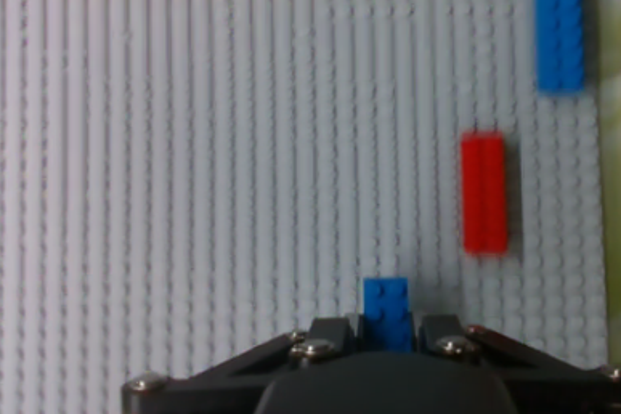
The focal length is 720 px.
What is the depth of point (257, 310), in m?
0.279
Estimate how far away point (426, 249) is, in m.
0.283
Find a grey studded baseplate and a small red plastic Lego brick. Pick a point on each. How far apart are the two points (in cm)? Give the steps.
Grey studded baseplate: pixel (172, 151), depth ≈ 28.3 cm
Small red plastic Lego brick: pixel (482, 146), depth ≈ 27.6 cm
Difference across the image ≈ 12.0 cm
Depth difference = 28.3 - 27.6 = 0.7 cm
Distance = √(difference across the image² + depth difference²) = √(12.0² + 0.7²) = 12.0 cm
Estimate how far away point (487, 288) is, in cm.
28.2
